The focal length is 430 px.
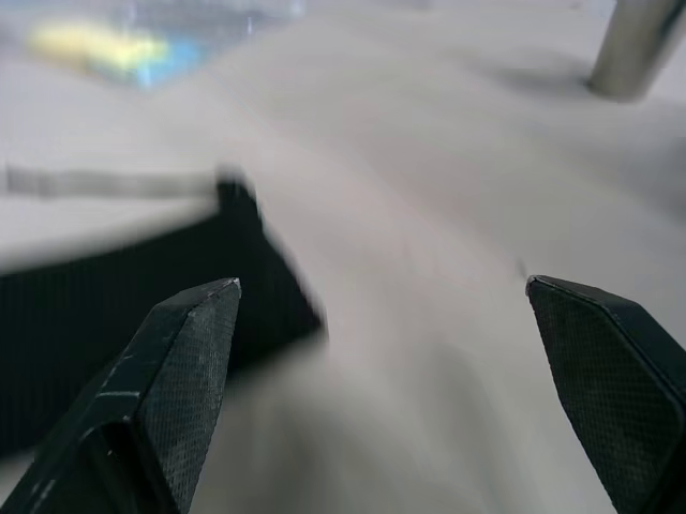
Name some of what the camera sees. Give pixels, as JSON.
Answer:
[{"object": "pouch", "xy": [106, 311]}, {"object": "cup", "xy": [634, 43]}]

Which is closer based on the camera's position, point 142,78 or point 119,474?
point 119,474

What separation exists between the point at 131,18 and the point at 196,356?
0.43 meters

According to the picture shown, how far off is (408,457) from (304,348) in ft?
0.16

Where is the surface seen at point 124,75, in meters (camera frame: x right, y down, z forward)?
(-0.163, -0.137, 0.311)

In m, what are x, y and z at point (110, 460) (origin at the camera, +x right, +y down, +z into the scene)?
(-0.031, 0.027, 0.056)

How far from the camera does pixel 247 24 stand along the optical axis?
407mm

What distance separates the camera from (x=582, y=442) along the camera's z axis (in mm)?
79

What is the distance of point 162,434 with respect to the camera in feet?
0.20

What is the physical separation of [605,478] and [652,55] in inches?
13.79

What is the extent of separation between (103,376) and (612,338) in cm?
8.0

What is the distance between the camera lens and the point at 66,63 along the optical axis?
32.0 cm

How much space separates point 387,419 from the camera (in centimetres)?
13.0

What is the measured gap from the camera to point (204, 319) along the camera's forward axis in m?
0.08

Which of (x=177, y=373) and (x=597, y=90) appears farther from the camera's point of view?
(x=597, y=90)

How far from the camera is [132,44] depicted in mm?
349

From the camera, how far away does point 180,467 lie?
66mm

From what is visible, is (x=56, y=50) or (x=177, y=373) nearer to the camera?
(x=177, y=373)
